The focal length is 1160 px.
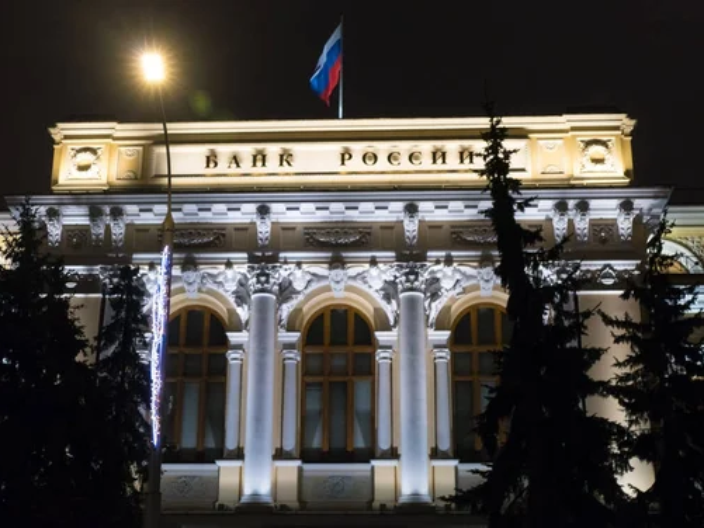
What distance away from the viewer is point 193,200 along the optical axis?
3068cm

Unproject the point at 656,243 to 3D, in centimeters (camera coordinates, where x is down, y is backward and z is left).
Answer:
(-44, -2491, -656)

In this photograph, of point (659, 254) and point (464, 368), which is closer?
point (659, 254)

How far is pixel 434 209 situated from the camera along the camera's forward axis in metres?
30.6

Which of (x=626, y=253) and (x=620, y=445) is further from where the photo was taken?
(x=626, y=253)

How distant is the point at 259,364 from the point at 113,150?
7.67 m

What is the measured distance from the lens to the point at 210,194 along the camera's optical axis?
1206 inches

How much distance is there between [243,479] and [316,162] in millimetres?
8880

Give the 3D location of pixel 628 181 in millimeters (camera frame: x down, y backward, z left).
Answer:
(-2210, -31130, -7441)

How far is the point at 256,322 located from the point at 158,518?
11888 mm

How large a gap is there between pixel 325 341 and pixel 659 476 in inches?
412

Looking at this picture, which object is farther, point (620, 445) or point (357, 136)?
point (357, 136)

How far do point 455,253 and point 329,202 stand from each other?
3594mm

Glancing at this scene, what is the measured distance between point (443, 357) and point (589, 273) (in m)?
4.40

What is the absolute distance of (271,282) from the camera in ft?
99.5

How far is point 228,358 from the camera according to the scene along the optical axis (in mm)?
30217

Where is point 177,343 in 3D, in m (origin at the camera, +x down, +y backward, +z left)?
(2.11, -30.70, 4.62)

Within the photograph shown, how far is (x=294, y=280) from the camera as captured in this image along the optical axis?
100ft

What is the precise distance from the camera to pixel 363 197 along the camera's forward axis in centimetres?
3053

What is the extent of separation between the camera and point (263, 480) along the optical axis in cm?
2861

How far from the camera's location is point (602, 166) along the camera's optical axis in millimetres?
31348
